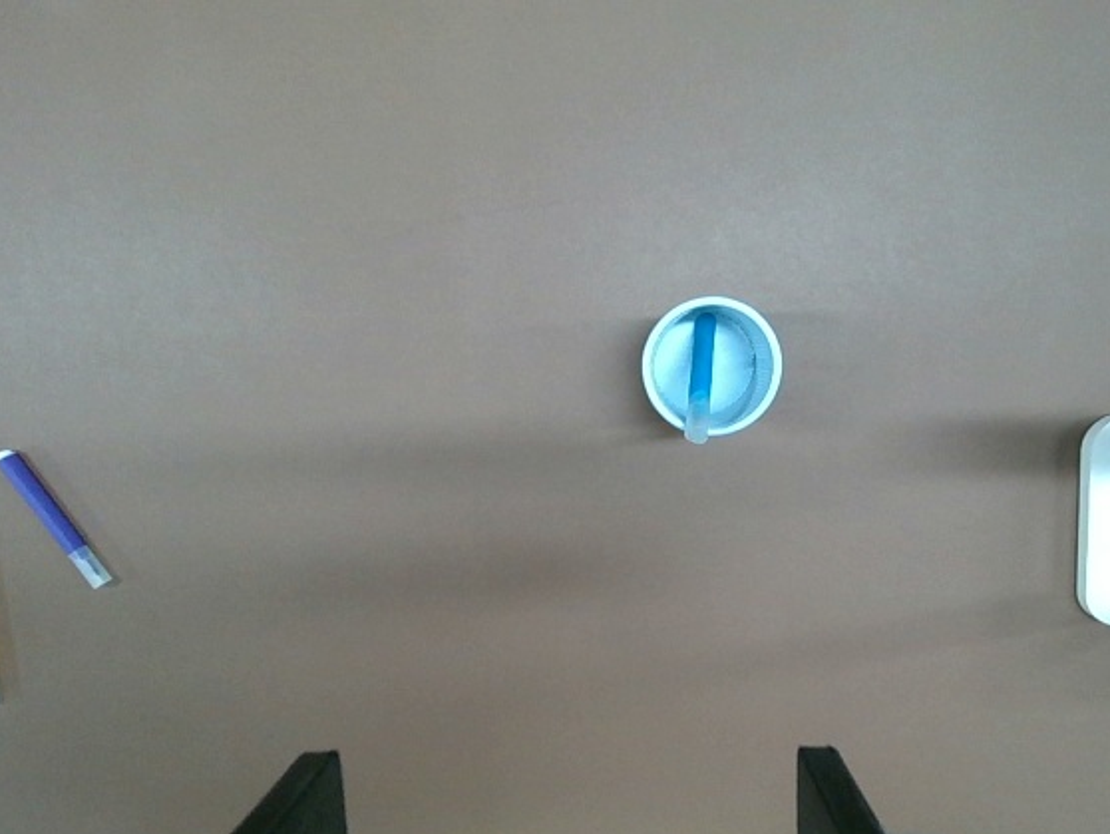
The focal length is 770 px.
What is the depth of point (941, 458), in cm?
60.2
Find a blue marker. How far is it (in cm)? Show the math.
Pixel: (56, 522)
Opposite edges: (2, 450), (104, 584)
Span in pixels = sqrt((104 - 2)**2 + (584 - 450)**2) = 168 px
Actual span ~ 13.3 cm
Distance from the camera = focal length * actual span / span in pixels = 770 * 13.3 / 168 = 61.0 cm
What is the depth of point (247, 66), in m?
0.564
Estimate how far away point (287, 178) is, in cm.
57.9
